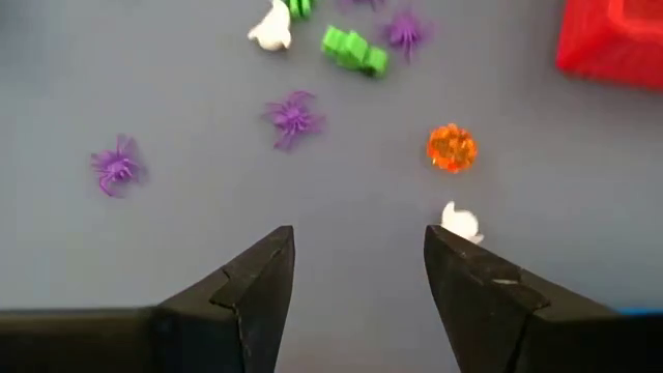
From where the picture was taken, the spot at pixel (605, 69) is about 6 inches away.
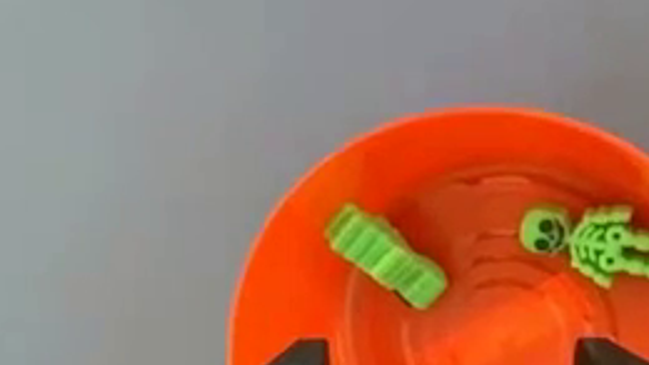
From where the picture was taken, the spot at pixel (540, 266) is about 8 inches away.
